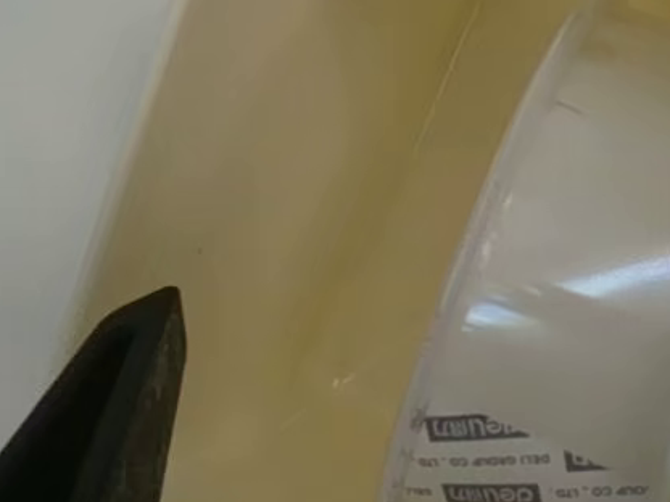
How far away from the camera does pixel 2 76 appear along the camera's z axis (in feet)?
0.91

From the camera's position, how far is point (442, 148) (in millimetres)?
225

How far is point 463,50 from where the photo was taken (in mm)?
221

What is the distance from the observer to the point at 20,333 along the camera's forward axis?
28.8 centimetres

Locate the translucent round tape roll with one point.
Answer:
(625,298)

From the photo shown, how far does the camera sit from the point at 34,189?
0.917 ft

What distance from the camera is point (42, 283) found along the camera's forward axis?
0.28m
